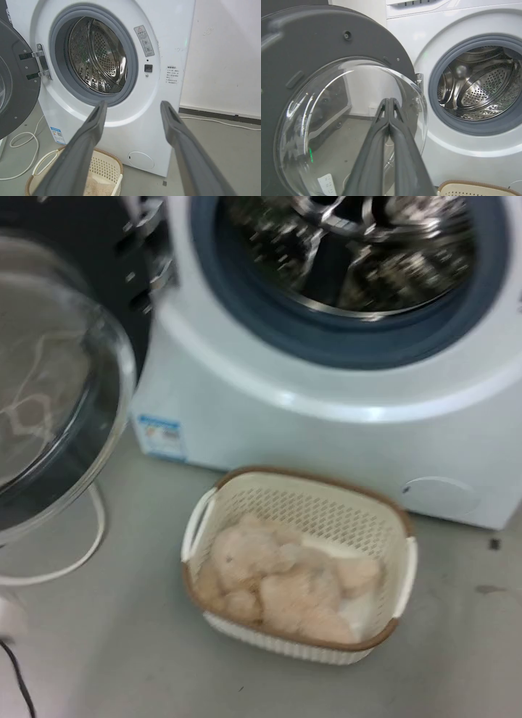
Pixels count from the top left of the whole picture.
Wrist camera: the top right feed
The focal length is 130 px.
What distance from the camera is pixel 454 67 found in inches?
29.47

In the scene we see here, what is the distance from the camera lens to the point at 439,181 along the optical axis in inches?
22.97

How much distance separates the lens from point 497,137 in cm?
45.4

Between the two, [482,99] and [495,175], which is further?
[482,99]

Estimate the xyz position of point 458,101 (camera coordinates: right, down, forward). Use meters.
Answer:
(0.410, 0.020, 0.810)

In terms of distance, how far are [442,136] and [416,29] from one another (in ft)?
1.301

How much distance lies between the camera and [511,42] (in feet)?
1.137

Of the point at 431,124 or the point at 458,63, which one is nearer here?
the point at 431,124

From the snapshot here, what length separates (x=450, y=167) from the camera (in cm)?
53.7

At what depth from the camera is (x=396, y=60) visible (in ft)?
1.030

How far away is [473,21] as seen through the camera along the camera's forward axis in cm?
36.1

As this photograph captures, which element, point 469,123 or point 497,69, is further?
point 497,69

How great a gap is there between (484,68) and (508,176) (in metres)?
0.506

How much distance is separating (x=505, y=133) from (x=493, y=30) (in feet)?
1.115

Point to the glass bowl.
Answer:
[328, 123]

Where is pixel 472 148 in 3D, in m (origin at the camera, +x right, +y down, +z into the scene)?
(0.306, 0.192, 0.497)

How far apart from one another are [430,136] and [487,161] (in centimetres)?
22.5

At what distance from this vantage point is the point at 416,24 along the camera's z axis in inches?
15.57
